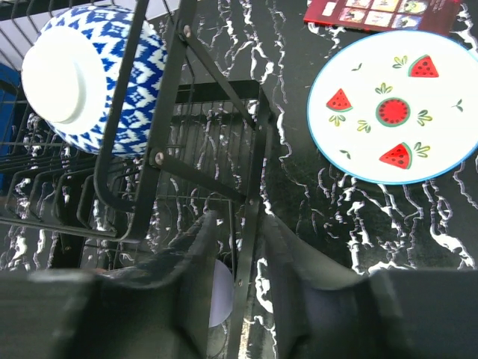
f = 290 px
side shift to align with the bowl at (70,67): left 104 millimeters
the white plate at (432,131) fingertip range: 314 millimeters
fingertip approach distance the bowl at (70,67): 89 millimeters
